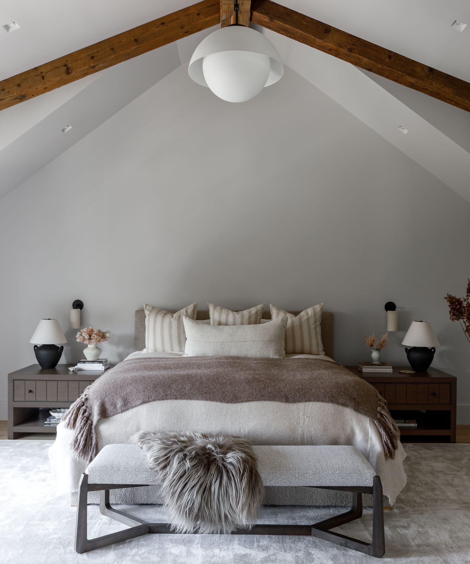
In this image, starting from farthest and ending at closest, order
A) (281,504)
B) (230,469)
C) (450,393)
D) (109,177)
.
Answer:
1. (109,177)
2. (450,393)
3. (281,504)
4. (230,469)

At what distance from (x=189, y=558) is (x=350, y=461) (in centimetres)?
84

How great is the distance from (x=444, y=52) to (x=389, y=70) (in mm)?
371

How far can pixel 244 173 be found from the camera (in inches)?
169

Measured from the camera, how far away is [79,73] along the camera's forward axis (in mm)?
3119

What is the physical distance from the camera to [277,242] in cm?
427

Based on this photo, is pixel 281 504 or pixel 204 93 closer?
pixel 281 504

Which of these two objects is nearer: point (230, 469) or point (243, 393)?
point (230, 469)

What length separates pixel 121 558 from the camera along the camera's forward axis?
201cm

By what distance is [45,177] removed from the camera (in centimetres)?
424

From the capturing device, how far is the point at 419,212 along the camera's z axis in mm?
4223

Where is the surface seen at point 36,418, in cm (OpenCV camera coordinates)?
(-169, 116, 383)

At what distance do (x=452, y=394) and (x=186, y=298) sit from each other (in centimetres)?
243

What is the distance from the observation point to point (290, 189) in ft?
14.0

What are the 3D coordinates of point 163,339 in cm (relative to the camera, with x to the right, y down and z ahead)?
(-61, 49, 383)

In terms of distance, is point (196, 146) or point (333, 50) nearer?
point (333, 50)

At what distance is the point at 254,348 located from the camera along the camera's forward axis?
342 cm

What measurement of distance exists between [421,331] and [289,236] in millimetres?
1438

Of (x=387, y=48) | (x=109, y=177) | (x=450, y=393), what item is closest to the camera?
(x=387, y=48)

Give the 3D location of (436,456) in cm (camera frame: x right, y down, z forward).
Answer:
(149, 129, 331)

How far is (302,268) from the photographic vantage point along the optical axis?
4258mm

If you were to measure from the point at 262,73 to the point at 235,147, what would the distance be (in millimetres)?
2088

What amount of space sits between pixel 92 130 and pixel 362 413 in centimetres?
347
